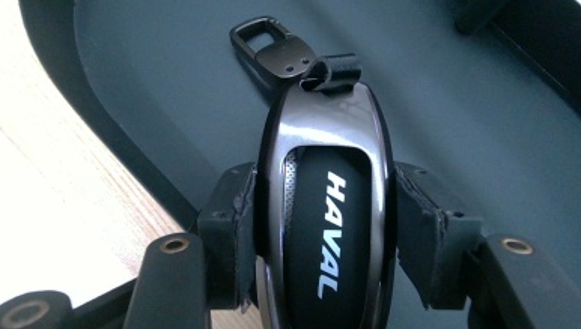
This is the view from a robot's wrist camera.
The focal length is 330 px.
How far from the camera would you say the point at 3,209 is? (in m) 0.133 metres
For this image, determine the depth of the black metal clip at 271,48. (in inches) 5.3 inches
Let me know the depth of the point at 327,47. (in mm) 144 millimetres
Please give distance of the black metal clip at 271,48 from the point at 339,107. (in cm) 5.8 centimetres
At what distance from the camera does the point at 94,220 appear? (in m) 0.133 metres
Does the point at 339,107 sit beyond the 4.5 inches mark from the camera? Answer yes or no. no
